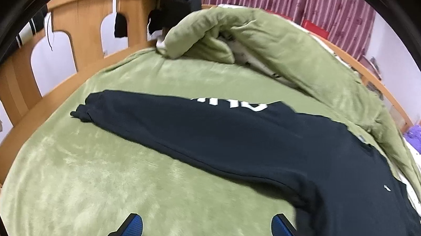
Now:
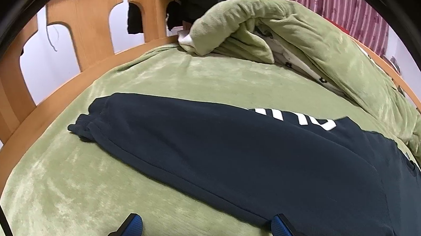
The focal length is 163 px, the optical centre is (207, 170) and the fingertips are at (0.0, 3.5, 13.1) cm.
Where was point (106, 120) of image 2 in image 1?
[100, 108]
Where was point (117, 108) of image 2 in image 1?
[107, 100]
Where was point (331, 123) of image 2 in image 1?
[262, 106]
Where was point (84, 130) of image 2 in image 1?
[84, 114]
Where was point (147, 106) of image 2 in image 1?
[127, 99]
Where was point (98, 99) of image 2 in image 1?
[92, 94]
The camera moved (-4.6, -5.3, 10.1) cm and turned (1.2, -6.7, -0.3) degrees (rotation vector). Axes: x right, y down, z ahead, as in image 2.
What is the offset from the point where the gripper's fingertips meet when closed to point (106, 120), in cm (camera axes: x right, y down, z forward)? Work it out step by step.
Same point in image 1: (100, 108)
Lens distortion: too large to triangulate
Depth: about 18.5 cm
Right of the camera: about -13.9 cm
Down from the camera: about -6.9 cm
From the fingertips = (right, down, depth) - fingertips = (-13.9, -6.9, 18.5) - (0.0, 3.5, 13.1) = (-13.9, -10.4, 5.4) cm
Between the fingers? no
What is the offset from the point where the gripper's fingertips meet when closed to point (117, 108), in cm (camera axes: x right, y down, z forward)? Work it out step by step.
Same point in image 1: (107, 100)
Lens distortion: too large to triangulate
Depth: about 19.2 cm
Right of the camera: about -12.7 cm
Down from the camera: about -8.7 cm
From the fingertips = (right, down, depth) - fingertips = (-12.7, -8.7, 19.2) - (0.0, 3.5, 13.1) = (-12.7, -12.2, 6.1) cm
Between the fingers? no
